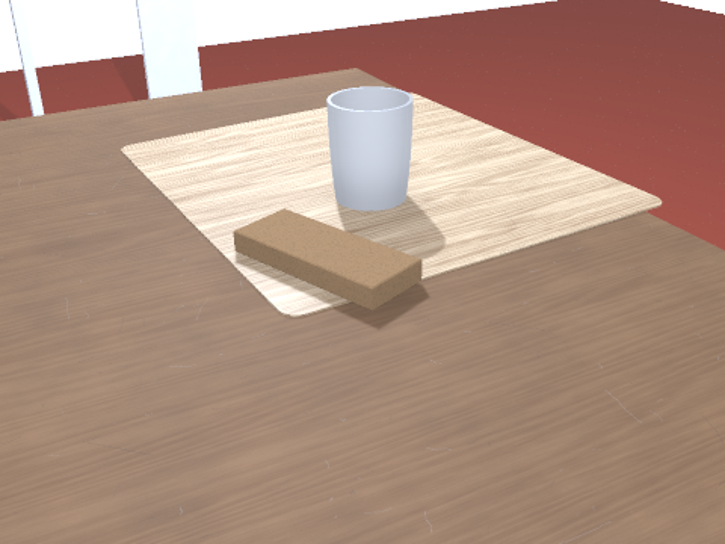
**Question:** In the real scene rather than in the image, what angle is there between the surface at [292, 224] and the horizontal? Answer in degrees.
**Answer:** 0 degrees.

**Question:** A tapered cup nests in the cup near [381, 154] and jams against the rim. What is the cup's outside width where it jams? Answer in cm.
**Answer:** 5.6 centimeters.

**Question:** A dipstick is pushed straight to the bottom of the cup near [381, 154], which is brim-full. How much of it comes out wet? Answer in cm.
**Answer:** 7.3 centimeters.

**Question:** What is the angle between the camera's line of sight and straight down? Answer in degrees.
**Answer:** 62 degrees.

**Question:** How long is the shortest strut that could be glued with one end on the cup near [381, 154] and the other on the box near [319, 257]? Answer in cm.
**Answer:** 5.2 centimeters.

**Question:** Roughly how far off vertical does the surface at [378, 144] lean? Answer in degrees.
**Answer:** 2 degrees.

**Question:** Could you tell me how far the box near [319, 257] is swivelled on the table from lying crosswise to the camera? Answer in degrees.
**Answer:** 41 degrees.

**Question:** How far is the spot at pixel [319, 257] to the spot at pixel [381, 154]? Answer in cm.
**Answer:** 11.1 centimeters.

